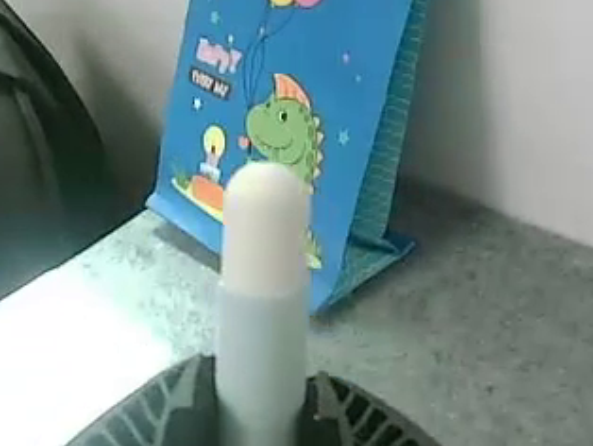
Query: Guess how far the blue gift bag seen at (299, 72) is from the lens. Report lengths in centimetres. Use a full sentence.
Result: From the viewpoint of this photo, the blue gift bag seen at (299, 72) is 51.2 centimetres away.
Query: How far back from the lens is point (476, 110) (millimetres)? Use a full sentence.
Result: The distance between the lens and point (476, 110) is 523 millimetres.
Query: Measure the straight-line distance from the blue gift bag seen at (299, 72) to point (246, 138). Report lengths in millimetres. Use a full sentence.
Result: Measured in 3D, the distance from the blue gift bag seen at (299, 72) to point (246, 138) is 62 millimetres.
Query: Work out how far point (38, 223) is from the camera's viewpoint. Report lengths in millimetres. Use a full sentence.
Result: The range from the camera to point (38, 223) is 719 millimetres.
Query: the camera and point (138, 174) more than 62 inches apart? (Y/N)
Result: N
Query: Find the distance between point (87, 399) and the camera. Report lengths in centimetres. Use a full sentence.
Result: Seen from the camera, point (87, 399) lies at a depth of 50.1 centimetres.
